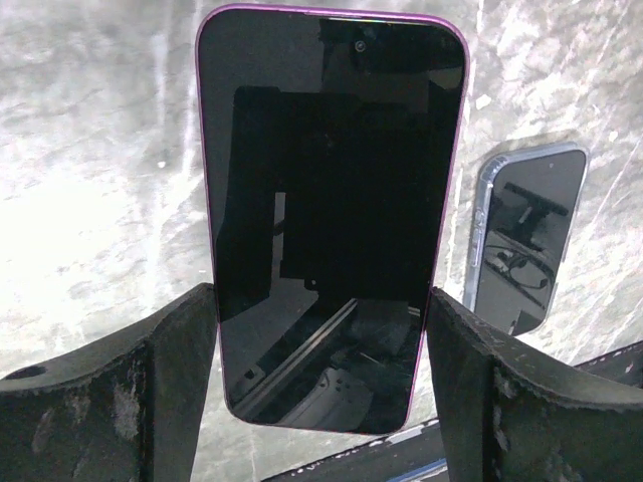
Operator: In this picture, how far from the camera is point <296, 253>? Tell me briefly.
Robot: Estimated at 134 mm.
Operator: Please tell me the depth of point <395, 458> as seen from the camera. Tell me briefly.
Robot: Maybe 361 mm.
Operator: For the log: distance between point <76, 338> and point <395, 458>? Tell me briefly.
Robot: Around 269 mm, point to point.
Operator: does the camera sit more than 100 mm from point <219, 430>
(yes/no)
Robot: yes
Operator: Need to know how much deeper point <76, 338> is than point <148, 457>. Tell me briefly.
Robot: Something like 123 mm.
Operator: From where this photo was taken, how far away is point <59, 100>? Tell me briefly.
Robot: 168 mm.
